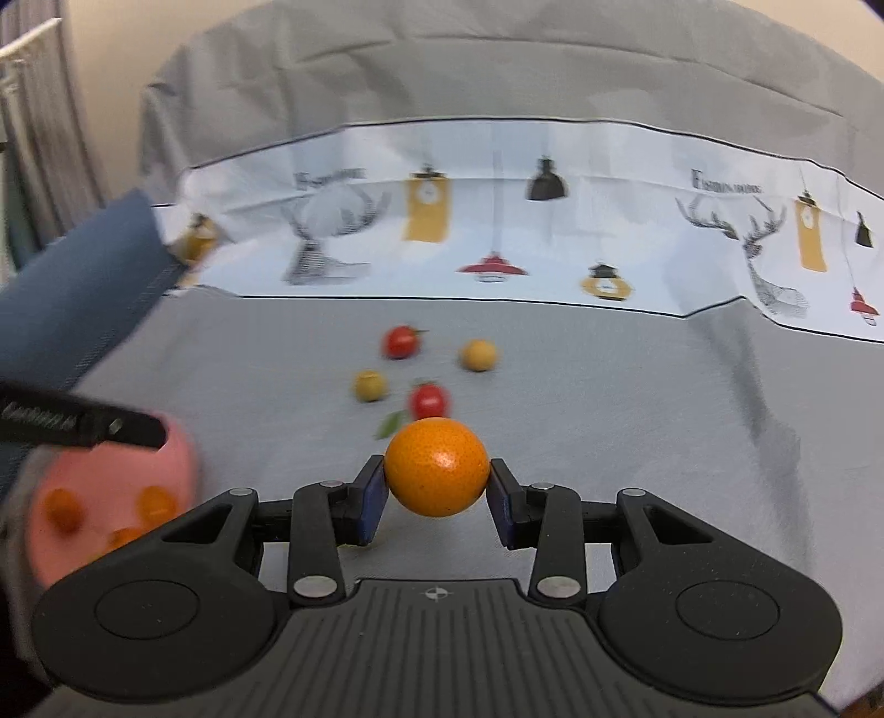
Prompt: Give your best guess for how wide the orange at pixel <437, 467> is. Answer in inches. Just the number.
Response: 1.3

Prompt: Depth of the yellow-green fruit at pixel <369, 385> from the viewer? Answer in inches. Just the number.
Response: 13.6

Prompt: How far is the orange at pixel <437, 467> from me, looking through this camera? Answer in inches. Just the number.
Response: 4.9

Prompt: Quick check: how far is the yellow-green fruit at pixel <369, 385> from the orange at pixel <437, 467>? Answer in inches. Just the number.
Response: 9.1

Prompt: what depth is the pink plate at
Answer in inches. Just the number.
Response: 11.2

